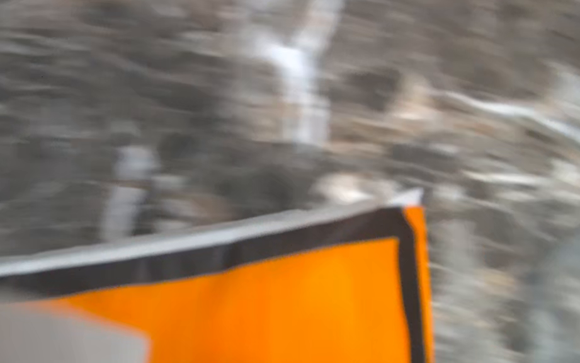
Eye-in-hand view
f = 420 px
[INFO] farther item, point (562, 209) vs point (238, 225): point (562, 209)
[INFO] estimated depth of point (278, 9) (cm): 14.8
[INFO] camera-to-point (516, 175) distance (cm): 16.4
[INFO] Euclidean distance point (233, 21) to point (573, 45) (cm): 11.3
